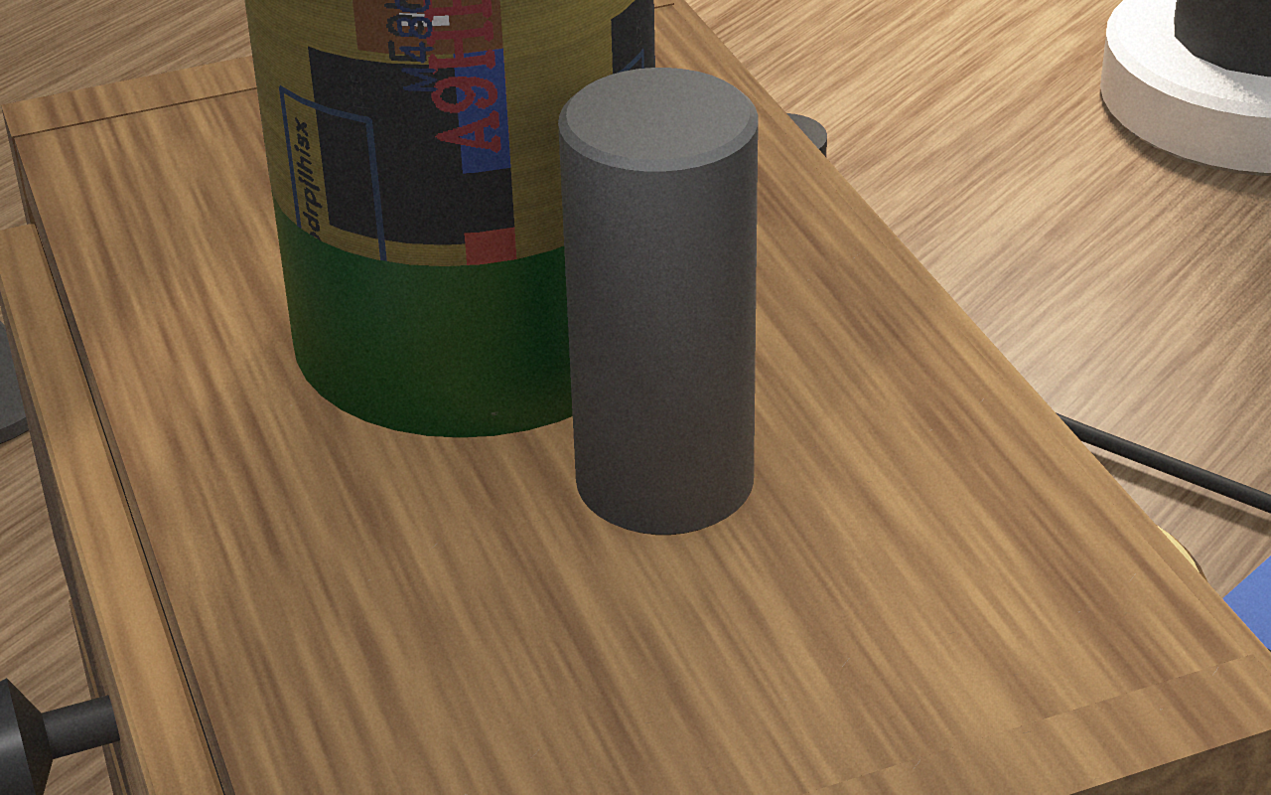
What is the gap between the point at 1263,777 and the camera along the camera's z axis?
0.38 meters

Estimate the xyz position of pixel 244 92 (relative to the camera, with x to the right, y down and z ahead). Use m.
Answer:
(-0.095, -0.074, 0.551)

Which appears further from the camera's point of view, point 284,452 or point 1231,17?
point 1231,17

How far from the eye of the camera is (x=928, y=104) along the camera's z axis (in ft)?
3.42

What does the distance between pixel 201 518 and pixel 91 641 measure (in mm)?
89

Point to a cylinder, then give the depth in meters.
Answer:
[661, 295], 0.382 meters

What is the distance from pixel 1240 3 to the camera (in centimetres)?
97.1

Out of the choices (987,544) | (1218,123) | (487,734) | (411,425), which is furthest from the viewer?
(1218,123)

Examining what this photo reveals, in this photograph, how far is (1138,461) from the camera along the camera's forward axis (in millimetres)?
823

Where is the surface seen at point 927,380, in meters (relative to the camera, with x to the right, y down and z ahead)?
(0.058, -0.003, 0.452)

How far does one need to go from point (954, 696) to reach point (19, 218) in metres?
0.69

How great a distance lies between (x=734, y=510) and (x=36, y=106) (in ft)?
0.74

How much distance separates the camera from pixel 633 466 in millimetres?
405

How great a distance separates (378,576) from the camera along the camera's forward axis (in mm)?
408

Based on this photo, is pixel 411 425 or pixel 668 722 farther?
pixel 411 425

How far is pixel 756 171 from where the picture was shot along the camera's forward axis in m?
0.38

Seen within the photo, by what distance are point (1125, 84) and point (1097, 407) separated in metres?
0.21

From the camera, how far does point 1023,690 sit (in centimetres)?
38.2
